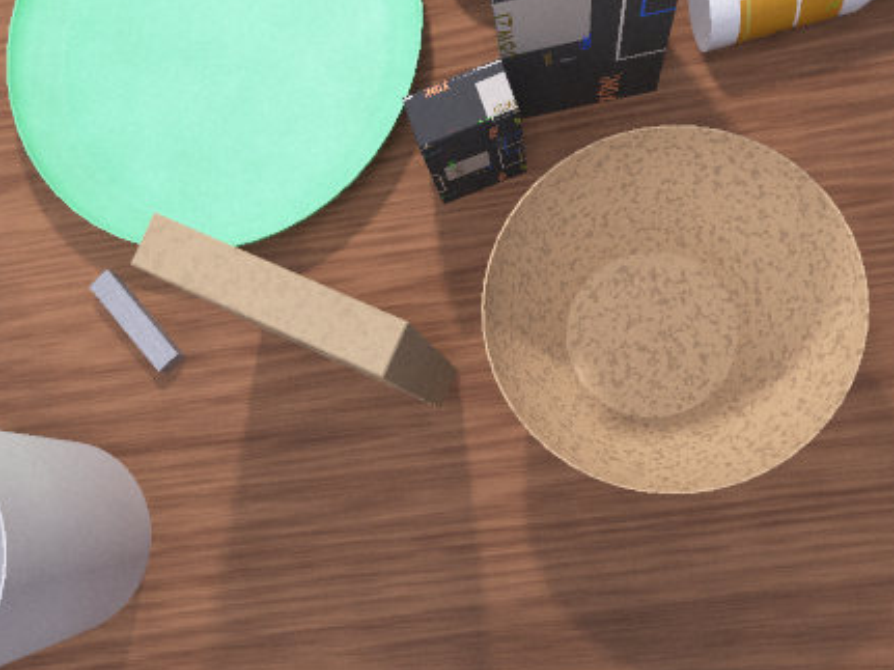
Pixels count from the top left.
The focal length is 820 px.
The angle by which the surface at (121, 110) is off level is 0°.
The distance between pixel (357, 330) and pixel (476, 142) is 0.145 meters.
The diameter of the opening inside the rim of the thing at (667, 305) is 0.171 meters.
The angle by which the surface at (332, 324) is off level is 0°.
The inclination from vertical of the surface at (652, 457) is 29°.
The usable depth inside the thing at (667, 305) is 0.077 meters.
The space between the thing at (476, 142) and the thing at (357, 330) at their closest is 0.086 meters.
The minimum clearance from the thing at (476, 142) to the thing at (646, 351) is 0.032 meters.
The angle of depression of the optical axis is 77°.
